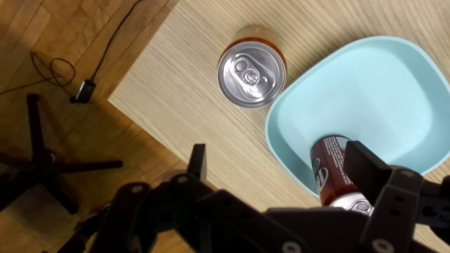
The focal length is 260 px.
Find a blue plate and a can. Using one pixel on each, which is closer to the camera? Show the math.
Blue plate: at (369, 97), depth ≈ 29.0 cm
Can: at (252, 62), depth ≈ 19.0 cm
Comparison: 19.0 < 29.0
Closer: can
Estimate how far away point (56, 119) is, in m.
1.311
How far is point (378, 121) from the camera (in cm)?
30.1
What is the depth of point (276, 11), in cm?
27.0
